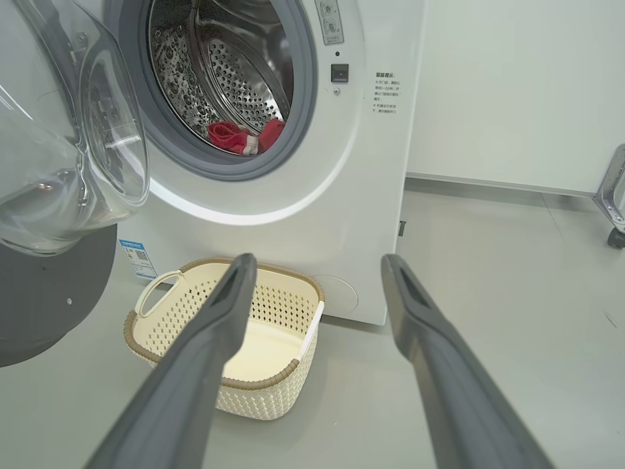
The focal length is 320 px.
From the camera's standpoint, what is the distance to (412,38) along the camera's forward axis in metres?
0.324

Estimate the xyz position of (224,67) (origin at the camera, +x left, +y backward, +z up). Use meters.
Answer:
(0.202, -0.726, 0.385)

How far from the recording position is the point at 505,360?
0.552 metres

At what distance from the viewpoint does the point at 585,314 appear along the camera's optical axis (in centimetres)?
63.3

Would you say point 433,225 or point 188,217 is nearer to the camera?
point 188,217

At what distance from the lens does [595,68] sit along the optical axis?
0.730 m

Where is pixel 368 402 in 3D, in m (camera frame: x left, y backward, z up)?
(-0.087, -0.495, -0.260)

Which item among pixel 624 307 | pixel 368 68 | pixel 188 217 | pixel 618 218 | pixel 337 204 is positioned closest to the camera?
pixel 368 68

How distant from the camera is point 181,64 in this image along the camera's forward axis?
676mm

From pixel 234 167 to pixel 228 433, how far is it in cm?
39.6

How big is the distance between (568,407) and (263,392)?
0.466 metres

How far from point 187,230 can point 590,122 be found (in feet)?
3.266

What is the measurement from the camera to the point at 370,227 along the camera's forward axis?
468mm

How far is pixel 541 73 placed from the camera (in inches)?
30.22

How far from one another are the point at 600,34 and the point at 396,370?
0.856 m

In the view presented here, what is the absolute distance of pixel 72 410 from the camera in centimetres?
48.9

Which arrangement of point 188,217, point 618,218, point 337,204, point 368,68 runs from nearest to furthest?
point 368,68 → point 337,204 → point 188,217 → point 618,218

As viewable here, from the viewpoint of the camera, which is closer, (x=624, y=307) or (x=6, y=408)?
(x=6, y=408)

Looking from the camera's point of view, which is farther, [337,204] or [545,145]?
[545,145]

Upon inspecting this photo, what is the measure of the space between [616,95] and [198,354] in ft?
3.532

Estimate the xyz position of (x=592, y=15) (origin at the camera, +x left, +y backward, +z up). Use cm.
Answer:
(-61.3, -67.5, 47.9)

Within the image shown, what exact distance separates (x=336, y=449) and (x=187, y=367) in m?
0.471

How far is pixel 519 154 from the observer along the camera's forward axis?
0.895 m
